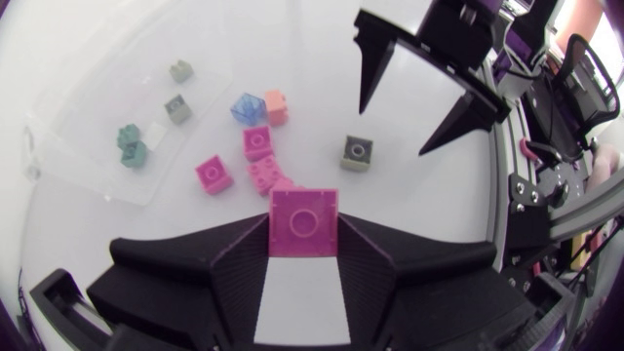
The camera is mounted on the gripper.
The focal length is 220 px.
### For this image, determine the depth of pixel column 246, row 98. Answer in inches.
Roughly 10.4 in from the viewpoint.

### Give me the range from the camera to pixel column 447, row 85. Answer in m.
Pixel column 447, row 85 sits about 0.303 m away.

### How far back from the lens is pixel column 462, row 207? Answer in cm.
It's roughly 21.5 cm from the lens.

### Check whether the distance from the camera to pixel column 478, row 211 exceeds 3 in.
yes

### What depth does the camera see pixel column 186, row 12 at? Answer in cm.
Estimated at 46.3 cm.

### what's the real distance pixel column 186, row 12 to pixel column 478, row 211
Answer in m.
0.778 m

